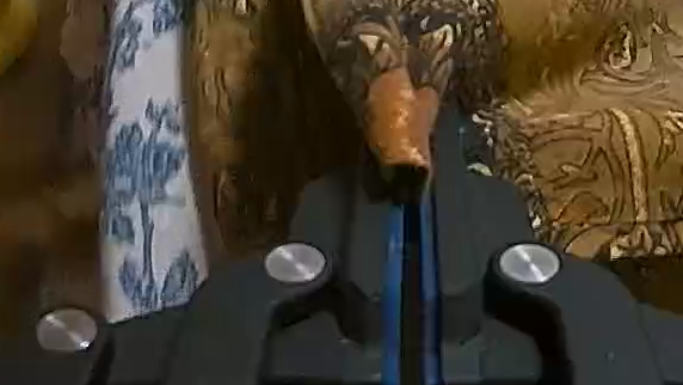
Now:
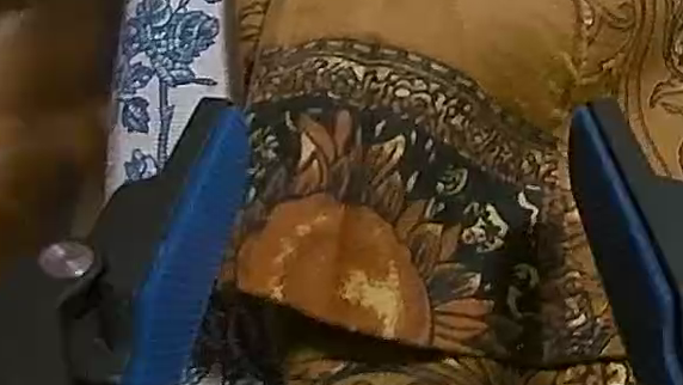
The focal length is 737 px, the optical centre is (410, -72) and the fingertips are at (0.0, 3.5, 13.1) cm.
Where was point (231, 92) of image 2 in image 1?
[199, 209]
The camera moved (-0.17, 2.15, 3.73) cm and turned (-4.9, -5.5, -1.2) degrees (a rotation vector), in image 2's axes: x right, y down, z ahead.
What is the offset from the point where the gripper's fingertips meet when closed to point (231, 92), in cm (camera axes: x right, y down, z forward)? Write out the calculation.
Match in image 1: (199, 209)
Lens distortion: too large to triangulate
Depth by eye ≈ 14.6 cm
Right of the camera ≈ -3.7 cm
Down from the camera ≈ 3.4 cm
From the fingertips = (right, down, depth) - fingertips = (-3.7, 3.4, 14.6) - (0.0, 3.5, 13.1) = (-3.7, -0.1, 1.5) cm
Between the fingers? no
